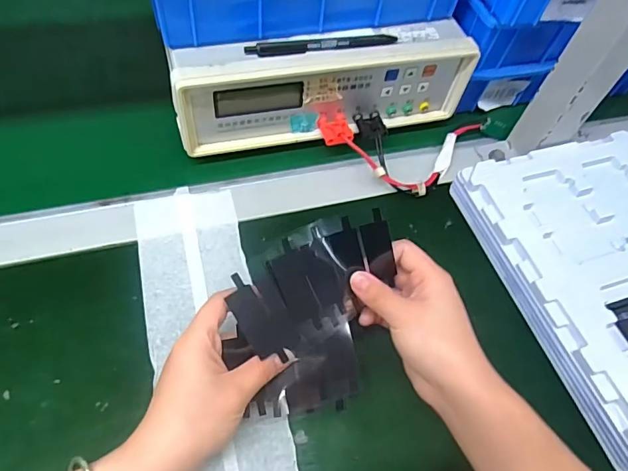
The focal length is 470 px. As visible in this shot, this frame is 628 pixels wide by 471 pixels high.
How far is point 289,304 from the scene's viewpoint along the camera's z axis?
0.329m

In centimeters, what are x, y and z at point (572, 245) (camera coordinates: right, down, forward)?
(23.3, 0.9, 42.0)

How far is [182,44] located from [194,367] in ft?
0.868

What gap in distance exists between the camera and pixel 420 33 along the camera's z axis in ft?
1.454

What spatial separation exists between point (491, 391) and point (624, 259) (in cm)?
21.2

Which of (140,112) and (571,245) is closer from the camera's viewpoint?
(571,245)

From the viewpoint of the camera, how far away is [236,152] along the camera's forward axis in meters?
0.464

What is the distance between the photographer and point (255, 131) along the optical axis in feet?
1.493

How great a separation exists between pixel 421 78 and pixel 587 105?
0.511ft

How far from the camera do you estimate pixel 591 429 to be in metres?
0.363

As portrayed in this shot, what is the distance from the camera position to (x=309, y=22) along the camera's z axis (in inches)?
16.52

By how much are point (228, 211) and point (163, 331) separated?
124 mm

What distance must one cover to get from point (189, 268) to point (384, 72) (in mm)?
255

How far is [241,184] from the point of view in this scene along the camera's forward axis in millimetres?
454

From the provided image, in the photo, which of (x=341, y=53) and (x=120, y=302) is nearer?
(x=120, y=302)

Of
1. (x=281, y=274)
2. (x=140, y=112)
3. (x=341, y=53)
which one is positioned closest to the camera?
(x=281, y=274)

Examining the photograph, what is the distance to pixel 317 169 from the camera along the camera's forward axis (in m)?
0.480

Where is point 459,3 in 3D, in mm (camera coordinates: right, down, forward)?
(142, -228, 459)

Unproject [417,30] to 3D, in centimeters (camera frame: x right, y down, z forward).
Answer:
(9.8, -19.4, 44.3)

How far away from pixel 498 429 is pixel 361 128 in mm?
298

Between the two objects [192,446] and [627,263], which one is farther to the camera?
[627,263]

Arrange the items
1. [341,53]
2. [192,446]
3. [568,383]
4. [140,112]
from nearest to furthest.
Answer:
[192,446]
[568,383]
[341,53]
[140,112]

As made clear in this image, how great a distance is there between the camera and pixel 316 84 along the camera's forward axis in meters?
0.429
